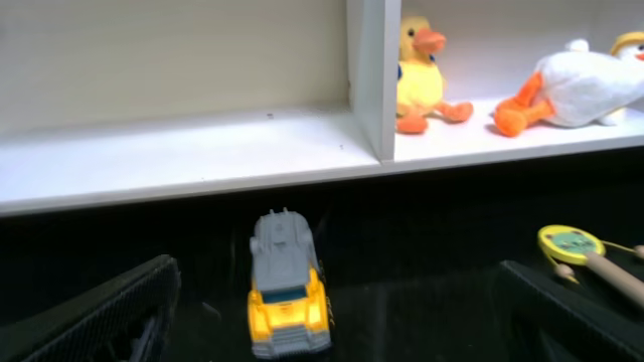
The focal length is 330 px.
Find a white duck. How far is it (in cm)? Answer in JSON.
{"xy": [585, 83], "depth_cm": 32.8}
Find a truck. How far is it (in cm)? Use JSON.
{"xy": [289, 306], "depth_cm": 23.5}
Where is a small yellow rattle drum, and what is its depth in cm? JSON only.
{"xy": [571, 246], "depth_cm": 31.5}
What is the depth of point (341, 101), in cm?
48.6
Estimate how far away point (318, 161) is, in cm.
32.8
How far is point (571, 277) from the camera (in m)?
0.293
